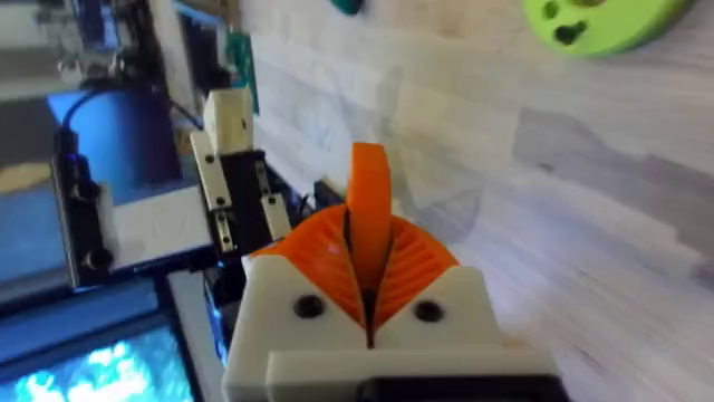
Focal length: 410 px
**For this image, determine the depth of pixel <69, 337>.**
142.9 inches.

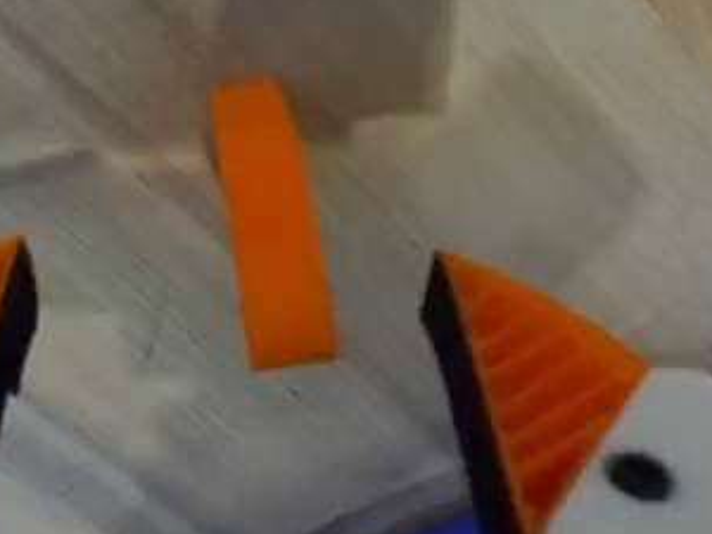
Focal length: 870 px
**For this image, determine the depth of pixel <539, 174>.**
11.0 inches.

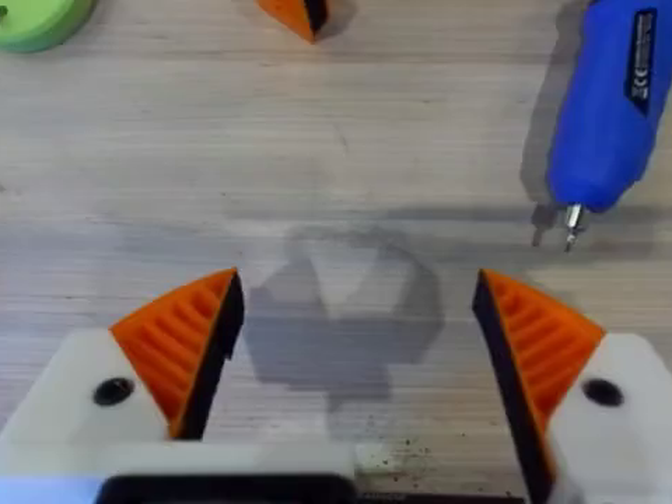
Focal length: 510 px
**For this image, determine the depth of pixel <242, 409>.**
11.9 inches.

